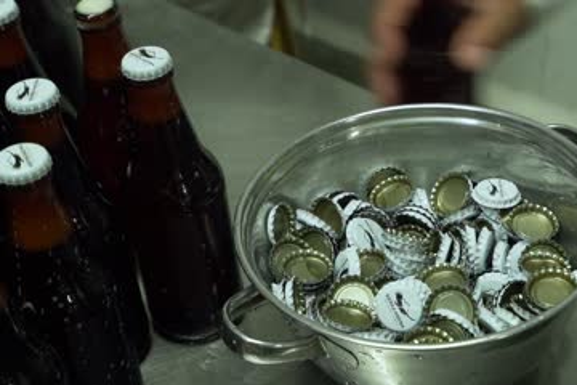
The front-to-back separation from the bottle cap on bottle at (31, 97) back to the stainless steel bowl at (425, 159) is 0.179 m.
The pile of bottle cap at (420, 260) sits 0.884 m from the camera.
The gold bottle cap at (532, 222) lies at roughly 0.915 m from the camera.
The straight-line distance between the brown glass bottle at (177, 207) and the bottle cap on bottle at (31, 97) is 0.107 m.
The brown glass bottle at (177, 207) sits 0.820 m from the camera.
Measured in 3D, the distance from pixel (348, 204) to the pile of bottle cap at (420, 260) is 0.065 m.
The camera's distance to pixel (205, 182) comes out to 0.829 m.
Between pixel (26, 265) and pixel (348, 204), the nearer to the camera turns out to be pixel (26, 265).
